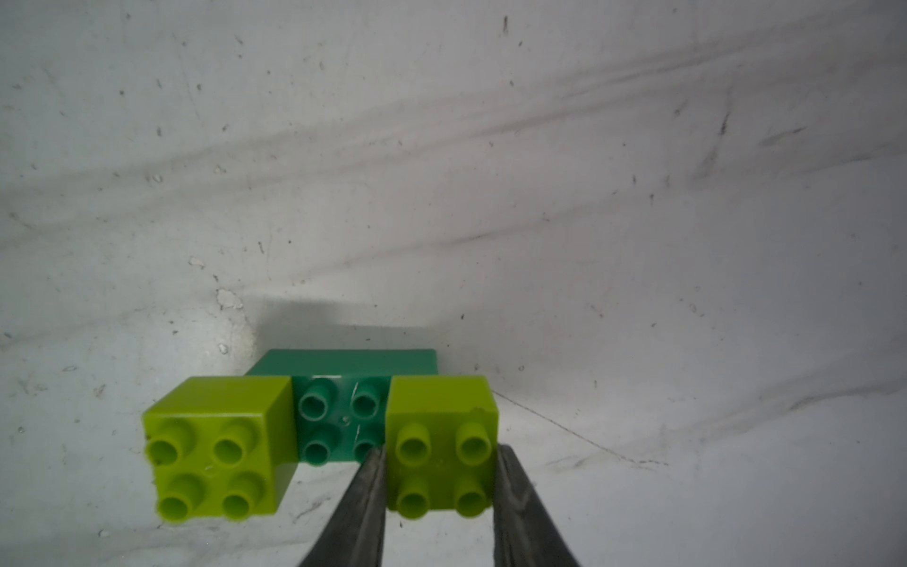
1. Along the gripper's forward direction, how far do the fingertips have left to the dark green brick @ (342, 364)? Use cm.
2.1 centimetres
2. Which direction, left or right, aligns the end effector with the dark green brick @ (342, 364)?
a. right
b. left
b.
